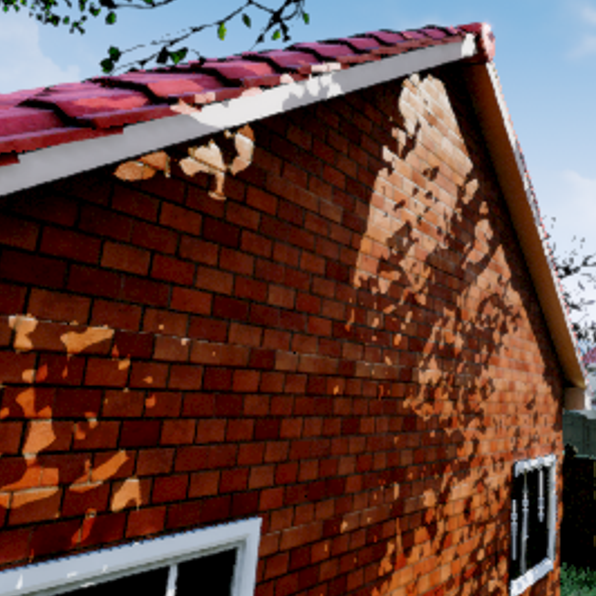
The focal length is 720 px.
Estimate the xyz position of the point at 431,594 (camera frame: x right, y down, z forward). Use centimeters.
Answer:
(114, 241, 638)

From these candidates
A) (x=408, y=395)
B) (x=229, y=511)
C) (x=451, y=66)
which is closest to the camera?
(x=229, y=511)

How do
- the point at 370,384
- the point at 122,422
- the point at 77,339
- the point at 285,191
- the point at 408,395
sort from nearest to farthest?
the point at 77,339, the point at 122,422, the point at 285,191, the point at 370,384, the point at 408,395

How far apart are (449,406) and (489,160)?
2.74 m

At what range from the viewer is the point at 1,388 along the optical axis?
2809 mm

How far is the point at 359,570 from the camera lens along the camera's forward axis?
527cm

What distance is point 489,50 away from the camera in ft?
21.2

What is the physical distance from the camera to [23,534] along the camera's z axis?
9.67ft

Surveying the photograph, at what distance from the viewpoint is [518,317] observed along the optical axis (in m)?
8.59

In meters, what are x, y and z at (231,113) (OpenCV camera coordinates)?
(-0.31, -0.90, 3.36)

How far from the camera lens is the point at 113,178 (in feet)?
10.4

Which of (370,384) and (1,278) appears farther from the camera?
(370,384)

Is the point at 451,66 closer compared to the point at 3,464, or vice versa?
the point at 3,464

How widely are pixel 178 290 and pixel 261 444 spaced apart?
1131 mm

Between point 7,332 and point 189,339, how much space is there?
1011 mm

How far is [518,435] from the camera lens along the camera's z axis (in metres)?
8.59

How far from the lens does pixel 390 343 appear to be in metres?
5.60

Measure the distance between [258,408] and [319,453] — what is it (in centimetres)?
76

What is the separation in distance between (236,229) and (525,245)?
5556 millimetres

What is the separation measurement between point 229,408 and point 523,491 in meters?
6.01

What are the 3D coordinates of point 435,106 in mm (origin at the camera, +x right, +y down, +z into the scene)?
(1268, -1768, 6288)

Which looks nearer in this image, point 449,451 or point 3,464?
point 3,464

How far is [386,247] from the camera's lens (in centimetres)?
550
